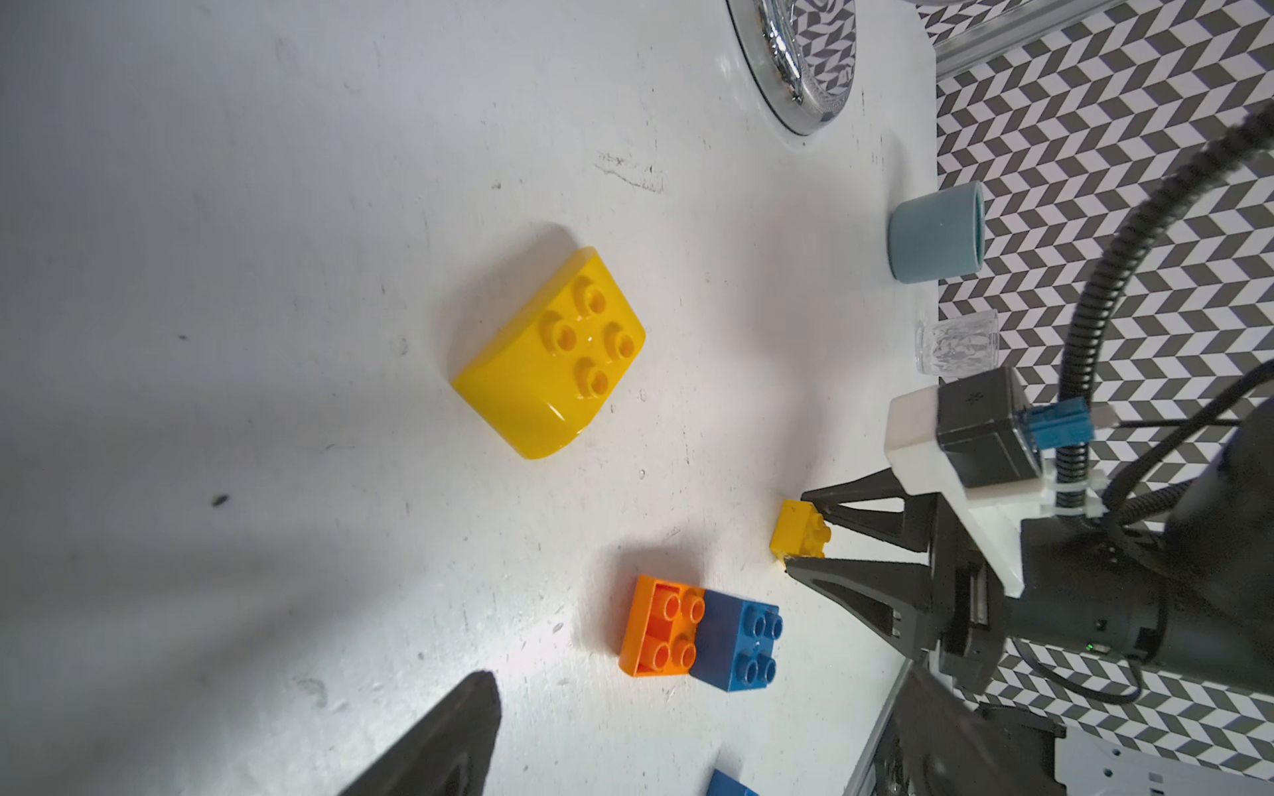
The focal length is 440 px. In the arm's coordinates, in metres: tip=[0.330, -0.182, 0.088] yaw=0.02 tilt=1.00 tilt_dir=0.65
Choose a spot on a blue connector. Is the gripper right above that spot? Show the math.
Blue connector: at (1059, 424)
Spot straight below the gripper: (499, 605)
Gap right in the picture ≈ 0.128 m
Gap up in the picture ≈ 0.053 m
Picture right, in the arm's axes = (cos(yaw), sin(yaw)) = (cos(0.02), sin(0.02)) = (1.000, 0.020)
Picture up, in the arm's axes = (-sin(yaw), cos(yaw)) = (-0.020, 1.000)
Move = gap right × picture right + gap up × picture up = 0.128 × (1.000, 0.020) + 0.053 × (-0.020, 1.000) = (0.127, 0.056) m
Goal = tip + move = (0.330, -0.182) + (0.127, 0.056) = (0.457, -0.126) m
Distance to move = √(0.127² + 0.056²) = 0.139 m
Lined up (within 0.02 m)? 0.139 ≥ 0.02, so no
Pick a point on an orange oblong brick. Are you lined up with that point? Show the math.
Orange oblong brick: at (665, 615)
Spot straight below the gripper: (499, 605)
Gap right in the picture ≈ 0.057 m
Gap up in the picture ≈ -0.013 m
Picture right, in the arm's axes = (cos(yaw), sin(yaw)) = (cos(0.02), sin(0.02)) = (1.000, 0.020)
Picture up, in the arm's axes = (-sin(yaw), cos(yaw)) = (-0.020, 1.000)
Move = gap right × picture right + gap up × picture up = 0.057 × (1.000, 0.020) + (-0.013) × (-0.020, 1.000) = (0.057, -0.012) m
Goal = tip + move = (0.330, -0.182) + (0.057, -0.012) = (0.387, -0.194) m
Distance to move = √(0.057² + (-0.012)²) = 0.058 m
Lined up (within 0.02 m)? 0.058 ≥ 0.02, so no
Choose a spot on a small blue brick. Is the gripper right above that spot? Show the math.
Small blue brick: at (740, 625)
Spot straight below the gripper: (499, 605)
Gap right in the picture ≈ 0.081 m
Gap up in the picture ≈ -0.020 m
Picture right, in the arm's axes = (cos(yaw), sin(yaw)) = (cos(0.02), sin(0.02)) = (1.000, 0.020)
Picture up, in the arm's axes = (-sin(yaw), cos(yaw)) = (-0.020, 1.000)
Move = gap right × picture right + gap up × picture up = 0.081 × (1.000, 0.020) + (-0.020) × (-0.020, 1.000) = (0.081, -0.018) m
Goal = tip + move = (0.330, -0.182) + (0.081, -0.018) = (0.411, -0.200) m
Distance to move = √(0.081² + (-0.018)²) = 0.083 m
Lined up (within 0.02 m)? 0.083 ≥ 0.02, so no
